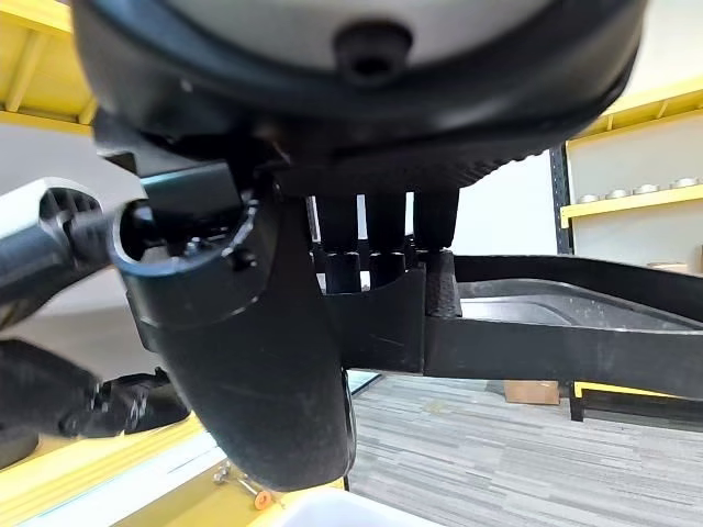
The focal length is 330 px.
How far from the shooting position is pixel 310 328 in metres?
0.07

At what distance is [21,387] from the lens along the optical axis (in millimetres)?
170

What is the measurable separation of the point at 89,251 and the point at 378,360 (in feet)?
0.55

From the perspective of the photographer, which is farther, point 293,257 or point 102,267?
point 102,267

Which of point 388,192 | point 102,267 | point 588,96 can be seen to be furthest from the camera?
point 102,267

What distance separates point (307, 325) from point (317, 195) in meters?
0.03

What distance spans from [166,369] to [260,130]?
1.93 inches

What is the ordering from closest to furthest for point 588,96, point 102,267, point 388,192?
point 588,96 < point 388,192 < point 102,267

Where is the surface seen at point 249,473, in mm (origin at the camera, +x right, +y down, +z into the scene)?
(-24, 49, 80)

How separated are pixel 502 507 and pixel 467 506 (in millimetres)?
106

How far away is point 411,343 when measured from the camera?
0.09 m

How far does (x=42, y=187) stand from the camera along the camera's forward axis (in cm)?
17.5

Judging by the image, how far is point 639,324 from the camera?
148 millimetres

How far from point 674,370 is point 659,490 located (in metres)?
1.39

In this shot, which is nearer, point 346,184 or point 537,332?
point 346,184

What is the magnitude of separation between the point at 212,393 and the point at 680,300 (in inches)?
7.62

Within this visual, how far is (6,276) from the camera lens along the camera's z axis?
154 mm

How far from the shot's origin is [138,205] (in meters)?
0.06

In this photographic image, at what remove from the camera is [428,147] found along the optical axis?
54 mm

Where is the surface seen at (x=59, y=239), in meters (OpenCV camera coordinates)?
(-0.145, -0.016, 0.164)

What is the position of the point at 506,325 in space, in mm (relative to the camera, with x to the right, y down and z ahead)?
(42, 14, 88)

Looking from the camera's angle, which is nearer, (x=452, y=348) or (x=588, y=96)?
(x=588, y=96)

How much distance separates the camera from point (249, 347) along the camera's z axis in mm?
64
